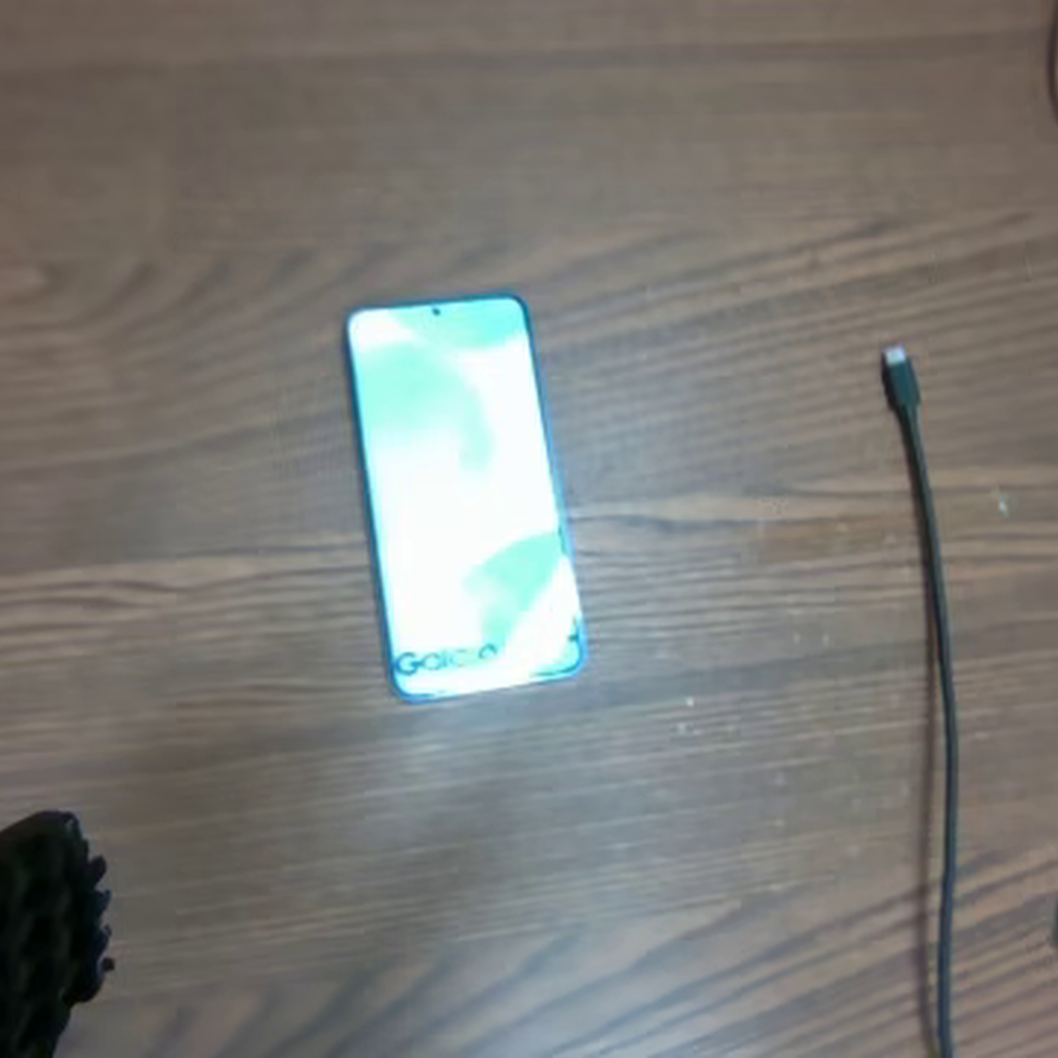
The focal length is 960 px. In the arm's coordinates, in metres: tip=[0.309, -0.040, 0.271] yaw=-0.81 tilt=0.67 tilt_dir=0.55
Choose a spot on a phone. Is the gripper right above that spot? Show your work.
Phone: at (471, 542)
Spot straight below the gripper: (425, 761)
Gap right in the image ~ 0.015 m
Gap up in the image ~ 0.084 m
Image right, in the arm's axes = (cos(yaw), sin(yaw)) = (cos(-0.81), sin(-0.81)) = (0.689, -0.724)
Image up, in the arm's axes = (-sin(yaw), cos(yaw)) = (0.724, 0.689)
Move = gap right * image right + gap up * image up = 0.015 * (0.689, -0.724) + 0.084 * (0.724, 0.689) = (0.071, 0.047) m
New position = tip + move = (0.309, -0.040) + (0.071, 0.047) = (0.380, 0.007) m
Length of the move = sqrt(0.071**2 + 0.047**2) = 0.085 m
Lined up (within 0.02 m)? 0.085 >= 0.02, so no
